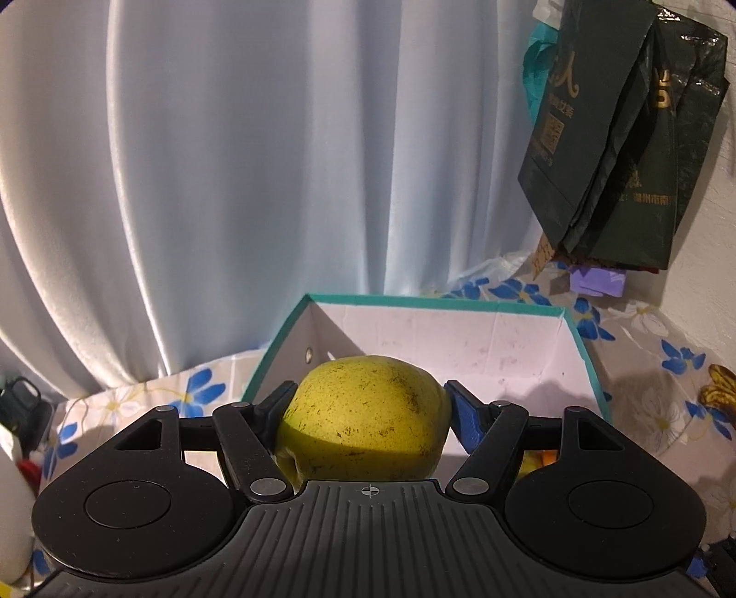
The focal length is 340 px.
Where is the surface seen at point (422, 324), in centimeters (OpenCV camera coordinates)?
(5.9, 2.3, 37.0)

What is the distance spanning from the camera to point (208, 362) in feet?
1.453

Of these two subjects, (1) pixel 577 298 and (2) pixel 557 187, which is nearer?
(2) pixel 557 187

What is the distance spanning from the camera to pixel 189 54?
23.9 centimetres

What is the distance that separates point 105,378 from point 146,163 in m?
0.309

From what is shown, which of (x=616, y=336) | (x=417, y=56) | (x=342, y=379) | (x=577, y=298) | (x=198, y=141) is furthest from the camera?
(x=577, y=298)

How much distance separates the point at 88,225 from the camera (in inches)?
10.85

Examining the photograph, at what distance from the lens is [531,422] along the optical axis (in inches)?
3.54

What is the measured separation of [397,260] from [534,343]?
0.242 m

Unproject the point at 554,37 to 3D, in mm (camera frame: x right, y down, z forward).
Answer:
(240, -343, 292)

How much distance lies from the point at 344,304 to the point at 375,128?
0.222 m

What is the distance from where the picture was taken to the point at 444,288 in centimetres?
56.2

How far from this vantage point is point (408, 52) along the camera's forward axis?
34.2 cm

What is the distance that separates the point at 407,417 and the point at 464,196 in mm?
451

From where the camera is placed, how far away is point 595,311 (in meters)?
0.473

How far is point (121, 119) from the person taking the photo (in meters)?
0.227

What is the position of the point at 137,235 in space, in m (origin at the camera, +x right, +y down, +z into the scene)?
(-0.244, -0.072, 0.299)

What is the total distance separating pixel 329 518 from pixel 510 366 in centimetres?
37.5

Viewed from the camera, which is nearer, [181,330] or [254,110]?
[254,110]

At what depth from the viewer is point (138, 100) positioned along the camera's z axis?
23.0 cm

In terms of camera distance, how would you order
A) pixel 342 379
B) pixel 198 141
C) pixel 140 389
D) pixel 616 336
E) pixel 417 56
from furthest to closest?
pixel 616 336 > pixel 140 389 > pixel 417 56 > pixel 198 141 > pixel 342 379

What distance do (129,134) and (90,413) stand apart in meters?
0.376

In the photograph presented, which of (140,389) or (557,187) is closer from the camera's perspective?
(557,187)
